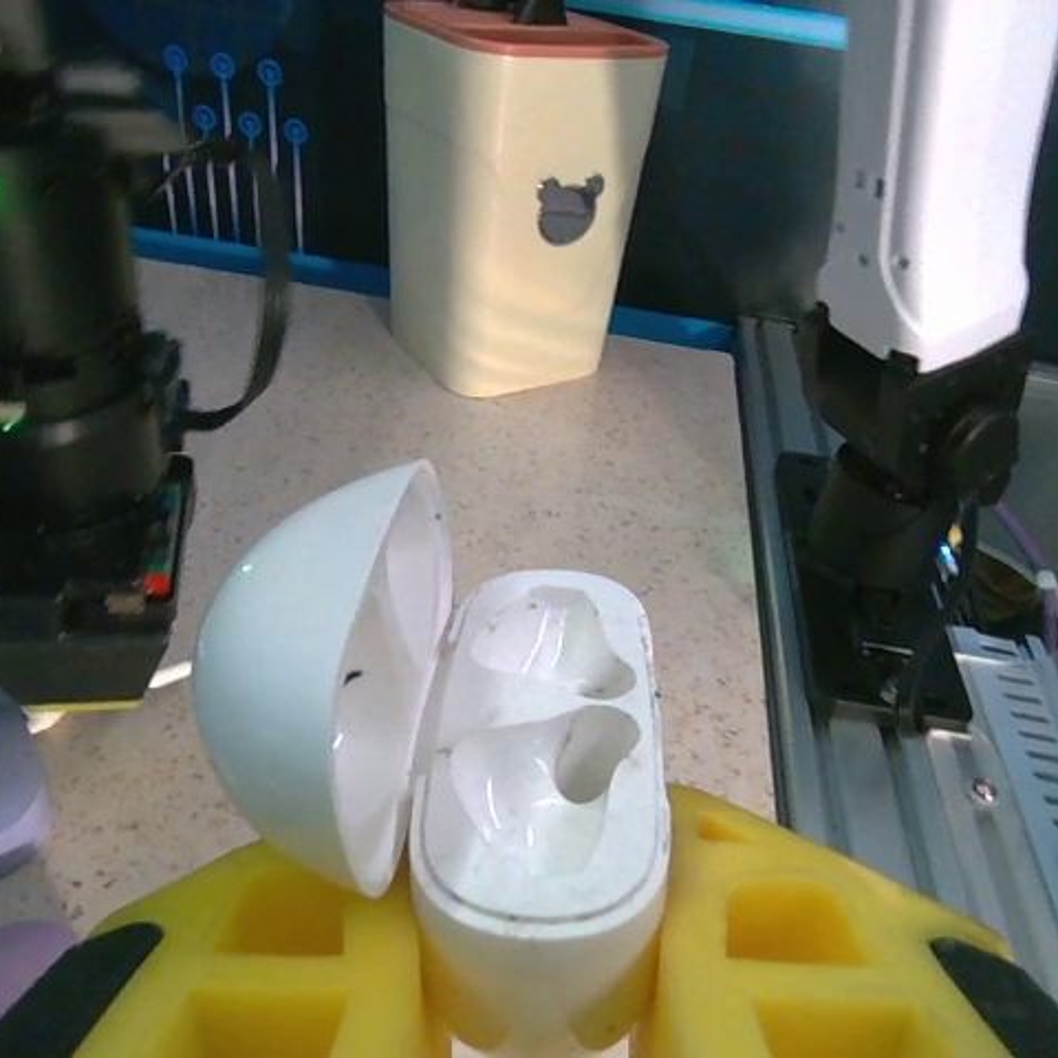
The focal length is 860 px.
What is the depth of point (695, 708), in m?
0.360
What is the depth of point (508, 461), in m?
0.490
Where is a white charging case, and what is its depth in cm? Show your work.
Position in the image: (371, 717)
Opposite edges: (269, 535), (655, 925)
Apparent size = √((655 − 269)² + (925 − 535)²) = 549 px
Physical size ≈ 4.1 cm
Depth = focal length × physical size ÷ apparent size = 860 × 4.1 ÷ 549 = 6.4 cm
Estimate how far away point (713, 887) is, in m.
0.065
